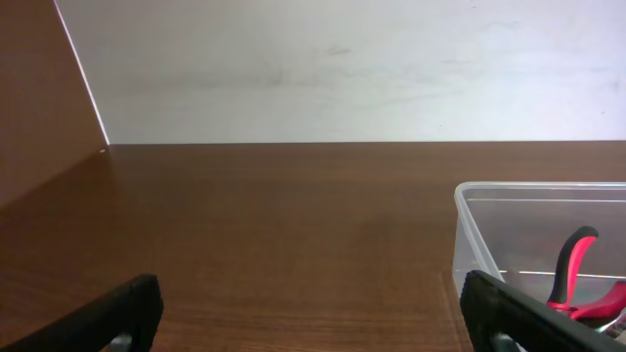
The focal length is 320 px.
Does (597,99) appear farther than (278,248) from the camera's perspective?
Yes

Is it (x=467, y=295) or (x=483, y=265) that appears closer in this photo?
(x=467, y=295)

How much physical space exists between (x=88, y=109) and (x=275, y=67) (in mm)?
422

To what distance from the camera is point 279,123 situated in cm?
63.5

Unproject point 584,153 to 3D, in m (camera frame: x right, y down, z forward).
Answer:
(0.451, -0.040, 0.525)

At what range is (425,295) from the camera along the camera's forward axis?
300 millimetres

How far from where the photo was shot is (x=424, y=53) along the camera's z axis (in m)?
0.536

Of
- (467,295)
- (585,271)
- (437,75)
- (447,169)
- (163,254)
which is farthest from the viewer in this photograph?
(437,75)

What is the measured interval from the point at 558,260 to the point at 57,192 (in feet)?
2.302

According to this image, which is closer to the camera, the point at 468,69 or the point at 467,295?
the point at 467,295

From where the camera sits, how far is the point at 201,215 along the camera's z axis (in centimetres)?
44.2

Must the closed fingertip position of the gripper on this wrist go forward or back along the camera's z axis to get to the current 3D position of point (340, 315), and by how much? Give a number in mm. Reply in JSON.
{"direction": "forward", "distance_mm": 193}

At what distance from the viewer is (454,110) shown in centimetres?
57.5

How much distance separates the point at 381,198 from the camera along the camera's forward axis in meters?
0.450

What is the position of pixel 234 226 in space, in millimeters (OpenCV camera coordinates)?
(-106, 65, 416)

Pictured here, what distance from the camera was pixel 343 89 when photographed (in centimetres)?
58.4

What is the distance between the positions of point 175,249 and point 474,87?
537mm

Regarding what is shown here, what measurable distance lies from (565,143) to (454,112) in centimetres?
20.4

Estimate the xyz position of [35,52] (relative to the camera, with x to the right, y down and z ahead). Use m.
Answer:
(-0.502, -0.224, 0.565)

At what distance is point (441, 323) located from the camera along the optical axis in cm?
27.5

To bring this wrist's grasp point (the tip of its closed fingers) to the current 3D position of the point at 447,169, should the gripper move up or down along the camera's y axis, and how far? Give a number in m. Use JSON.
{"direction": "up", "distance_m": 0.045}

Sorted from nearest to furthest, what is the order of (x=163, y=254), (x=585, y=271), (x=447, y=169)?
(x=585, y=271)
(x=163, y=254)
(x=447, y=169)

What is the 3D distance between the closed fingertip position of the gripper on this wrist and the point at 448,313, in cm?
23.9

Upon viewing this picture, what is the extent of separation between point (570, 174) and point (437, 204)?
0.741 ft

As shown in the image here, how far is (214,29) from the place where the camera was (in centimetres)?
57.0

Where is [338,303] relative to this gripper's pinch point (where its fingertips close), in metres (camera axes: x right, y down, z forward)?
(0.024, 0.086, 0.205)

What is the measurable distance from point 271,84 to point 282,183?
0.687ft
